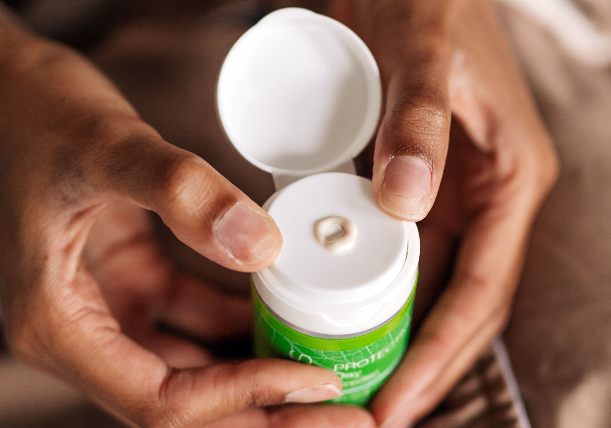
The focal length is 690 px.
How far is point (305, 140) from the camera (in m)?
0.173
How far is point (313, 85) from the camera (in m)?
0.174
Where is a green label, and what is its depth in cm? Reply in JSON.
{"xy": [339, 353], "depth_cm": 14.7}
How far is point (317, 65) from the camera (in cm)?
17.4
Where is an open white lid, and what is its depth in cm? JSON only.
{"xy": [298, 94], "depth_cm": 17.4}
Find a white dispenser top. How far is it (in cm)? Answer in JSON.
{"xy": [312, 137], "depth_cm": 17.3}
